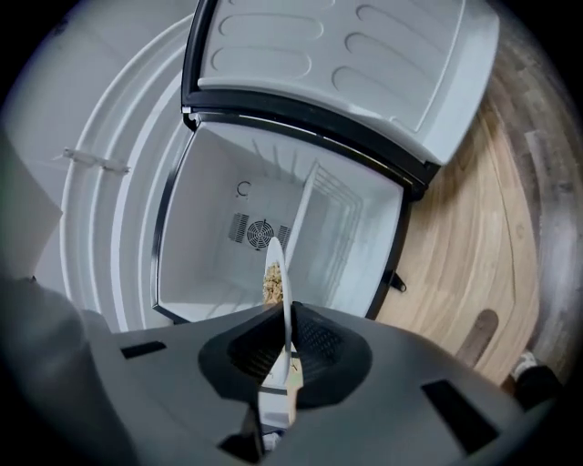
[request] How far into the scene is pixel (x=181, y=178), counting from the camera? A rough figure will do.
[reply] 0.20m
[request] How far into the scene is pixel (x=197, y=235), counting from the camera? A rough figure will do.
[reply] 0.30m
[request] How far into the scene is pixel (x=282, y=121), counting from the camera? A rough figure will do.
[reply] 0.17m
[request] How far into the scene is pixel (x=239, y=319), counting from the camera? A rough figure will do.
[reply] 0.07m
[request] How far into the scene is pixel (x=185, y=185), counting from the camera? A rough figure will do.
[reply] 0.22m
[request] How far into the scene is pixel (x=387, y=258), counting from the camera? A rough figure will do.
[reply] 0.23m
